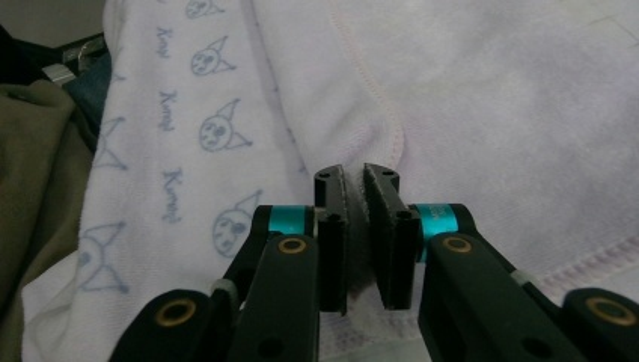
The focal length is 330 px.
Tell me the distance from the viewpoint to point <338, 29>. 16.9 cm, roughly.
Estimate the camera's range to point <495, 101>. I'd estimate 14.1 cm.
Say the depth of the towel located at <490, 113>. I'd estimate 13.9 cm.
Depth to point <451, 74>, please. Somewhere near 15.2 cm.
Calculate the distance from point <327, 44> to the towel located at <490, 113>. Roughly 8.3 cm in a straight line.
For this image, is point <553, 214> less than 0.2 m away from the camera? Yes
